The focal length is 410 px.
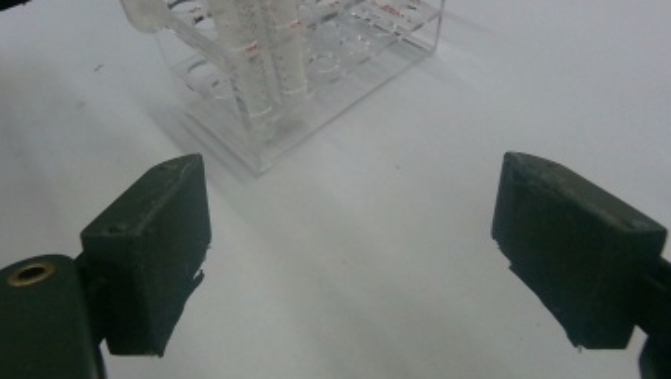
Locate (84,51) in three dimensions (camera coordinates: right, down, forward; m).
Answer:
(-0.195, -0.108, 0.305)

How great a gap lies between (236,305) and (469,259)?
0.105 m

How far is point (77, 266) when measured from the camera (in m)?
0.067

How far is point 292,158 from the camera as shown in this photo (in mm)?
226

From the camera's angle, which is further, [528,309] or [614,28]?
[614,28]

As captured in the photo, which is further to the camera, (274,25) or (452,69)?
(452,69)

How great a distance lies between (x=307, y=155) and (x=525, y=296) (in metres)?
0.127

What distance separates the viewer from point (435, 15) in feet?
0.846

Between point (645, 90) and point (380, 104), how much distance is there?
15.9 centimetres

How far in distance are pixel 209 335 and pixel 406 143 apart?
0.140 m

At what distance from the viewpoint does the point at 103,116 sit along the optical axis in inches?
10.11

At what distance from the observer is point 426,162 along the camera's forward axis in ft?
0.720

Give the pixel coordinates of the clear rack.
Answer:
(339, 62)

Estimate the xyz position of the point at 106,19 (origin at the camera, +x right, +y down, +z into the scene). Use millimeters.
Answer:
(-194, -144, 332)

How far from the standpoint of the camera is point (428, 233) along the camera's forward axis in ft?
0.634

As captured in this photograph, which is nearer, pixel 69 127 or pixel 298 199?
pixel 298 199

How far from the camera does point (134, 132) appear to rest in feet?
0.806

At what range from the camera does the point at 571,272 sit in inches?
2.95
